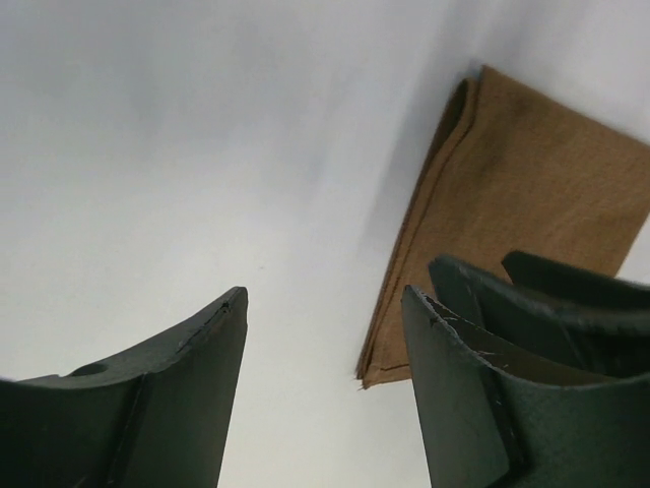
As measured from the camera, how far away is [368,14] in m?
0.200

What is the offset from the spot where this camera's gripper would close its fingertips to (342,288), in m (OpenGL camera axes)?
(0.012, -0.015, -0.116)

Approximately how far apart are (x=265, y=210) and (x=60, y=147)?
99 mm

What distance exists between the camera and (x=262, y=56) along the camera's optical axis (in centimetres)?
18.8

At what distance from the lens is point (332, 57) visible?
20.2 cm

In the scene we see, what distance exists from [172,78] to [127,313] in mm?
124

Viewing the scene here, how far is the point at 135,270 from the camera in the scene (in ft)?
0.675

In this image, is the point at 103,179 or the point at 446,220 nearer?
the point at 103,179

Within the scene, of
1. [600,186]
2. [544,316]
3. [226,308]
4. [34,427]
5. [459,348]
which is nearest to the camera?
[34,427]

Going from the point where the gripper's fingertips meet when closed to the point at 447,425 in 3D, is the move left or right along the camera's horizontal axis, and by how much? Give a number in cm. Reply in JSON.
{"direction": "right", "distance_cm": 3.1}

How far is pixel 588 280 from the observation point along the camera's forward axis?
21.3 cm

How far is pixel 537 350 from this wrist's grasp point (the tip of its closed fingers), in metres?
0.088

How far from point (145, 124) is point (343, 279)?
0.483 ft

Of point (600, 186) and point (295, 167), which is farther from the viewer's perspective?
point (600, 186)

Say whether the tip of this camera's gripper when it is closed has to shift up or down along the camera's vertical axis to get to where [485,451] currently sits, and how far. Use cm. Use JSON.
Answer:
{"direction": "down", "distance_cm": 2.2}

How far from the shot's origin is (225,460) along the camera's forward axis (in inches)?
11.53

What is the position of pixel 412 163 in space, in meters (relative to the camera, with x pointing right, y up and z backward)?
(0.053, 0.048, -0.250)

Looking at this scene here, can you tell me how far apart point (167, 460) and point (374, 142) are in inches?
7.69

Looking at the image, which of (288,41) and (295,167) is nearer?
(288,41)

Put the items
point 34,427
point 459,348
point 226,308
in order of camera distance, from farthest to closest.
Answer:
point 226,308 → point 459,348 → point 34,427

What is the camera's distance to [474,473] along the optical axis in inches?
3.10

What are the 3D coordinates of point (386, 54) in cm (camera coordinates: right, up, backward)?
(3.1, 9.9, -21.3)

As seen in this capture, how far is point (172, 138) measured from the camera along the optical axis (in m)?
0.186

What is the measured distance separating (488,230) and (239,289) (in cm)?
20.8

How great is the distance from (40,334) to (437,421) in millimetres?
201

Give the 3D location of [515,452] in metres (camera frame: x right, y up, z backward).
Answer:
(0.030, -0.035, -0.063)

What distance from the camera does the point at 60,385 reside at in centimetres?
4.9
